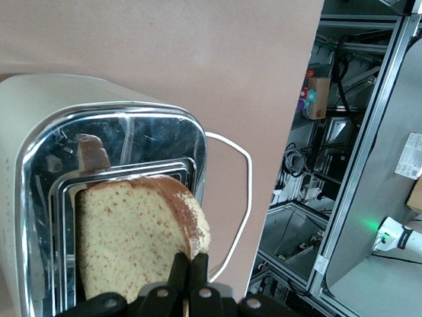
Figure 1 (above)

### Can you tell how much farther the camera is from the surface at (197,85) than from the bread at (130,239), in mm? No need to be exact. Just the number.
285

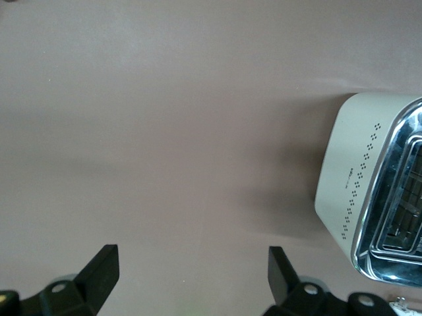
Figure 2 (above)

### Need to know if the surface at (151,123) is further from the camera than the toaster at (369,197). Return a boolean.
true

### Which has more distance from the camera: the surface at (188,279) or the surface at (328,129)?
surface at (188,279)

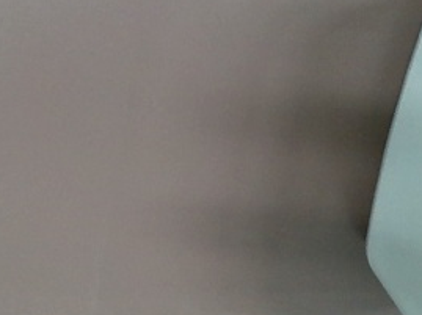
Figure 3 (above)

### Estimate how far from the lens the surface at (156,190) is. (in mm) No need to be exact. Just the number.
495

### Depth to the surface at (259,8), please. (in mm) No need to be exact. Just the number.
457

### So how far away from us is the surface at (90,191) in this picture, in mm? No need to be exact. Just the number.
490

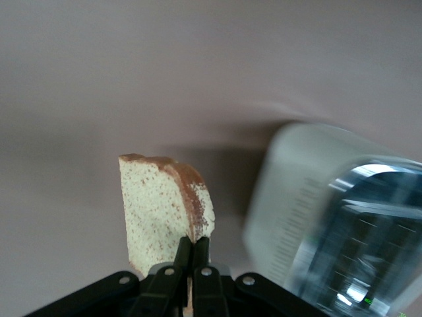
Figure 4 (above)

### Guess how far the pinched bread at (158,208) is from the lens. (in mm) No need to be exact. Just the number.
168

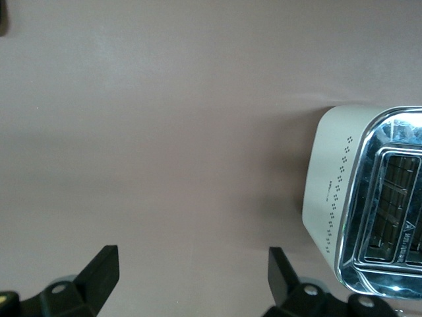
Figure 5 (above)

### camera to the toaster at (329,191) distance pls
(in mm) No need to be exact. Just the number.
366

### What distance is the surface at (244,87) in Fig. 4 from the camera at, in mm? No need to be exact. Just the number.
372

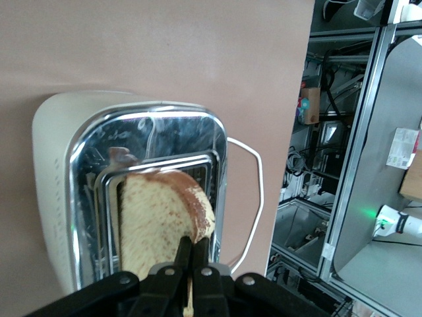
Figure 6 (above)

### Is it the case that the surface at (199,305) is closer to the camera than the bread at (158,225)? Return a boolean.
true

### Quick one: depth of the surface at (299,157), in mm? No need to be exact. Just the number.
2004

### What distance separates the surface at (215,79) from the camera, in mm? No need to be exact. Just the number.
457

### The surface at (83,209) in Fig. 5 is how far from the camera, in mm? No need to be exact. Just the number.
525

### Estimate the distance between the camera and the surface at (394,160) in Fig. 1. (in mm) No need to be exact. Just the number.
1387

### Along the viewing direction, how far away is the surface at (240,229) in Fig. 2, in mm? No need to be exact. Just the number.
528

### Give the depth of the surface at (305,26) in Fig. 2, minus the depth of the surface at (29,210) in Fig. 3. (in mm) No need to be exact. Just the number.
-72

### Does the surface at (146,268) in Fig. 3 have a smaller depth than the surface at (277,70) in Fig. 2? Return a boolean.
false

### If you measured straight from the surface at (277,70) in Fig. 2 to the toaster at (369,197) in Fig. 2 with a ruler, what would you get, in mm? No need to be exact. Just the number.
252

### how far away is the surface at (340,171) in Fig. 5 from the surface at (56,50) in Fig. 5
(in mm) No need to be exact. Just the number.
517

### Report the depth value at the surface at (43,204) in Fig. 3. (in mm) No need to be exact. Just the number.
490

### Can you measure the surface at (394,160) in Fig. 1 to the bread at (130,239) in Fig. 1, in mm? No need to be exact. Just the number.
1520

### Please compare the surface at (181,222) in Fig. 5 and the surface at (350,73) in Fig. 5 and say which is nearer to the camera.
surface at (350,73) in Fig. 5

